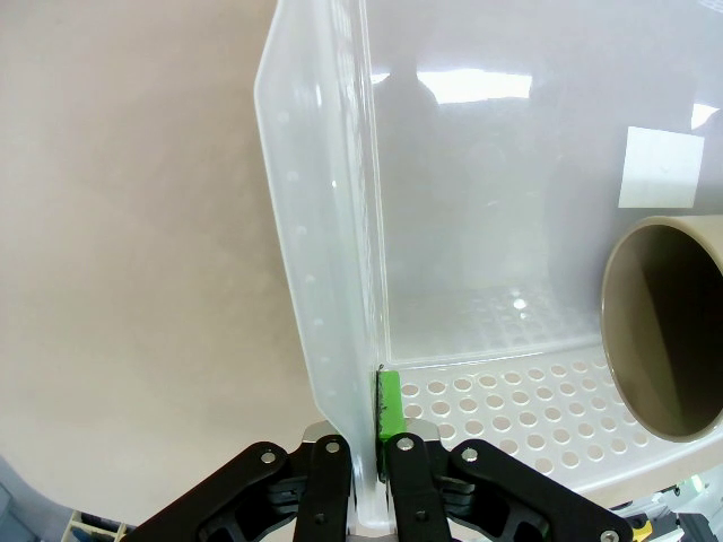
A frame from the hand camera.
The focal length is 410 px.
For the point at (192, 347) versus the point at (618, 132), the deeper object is the point at (192, 347).
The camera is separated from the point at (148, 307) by 7.1 in.
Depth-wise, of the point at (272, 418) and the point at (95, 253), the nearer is the point at (95, 253).
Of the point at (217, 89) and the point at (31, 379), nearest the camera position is the point at (217, 89).
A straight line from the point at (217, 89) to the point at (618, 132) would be 6.2 in long.
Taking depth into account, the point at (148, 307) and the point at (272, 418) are 3.6 in apart.
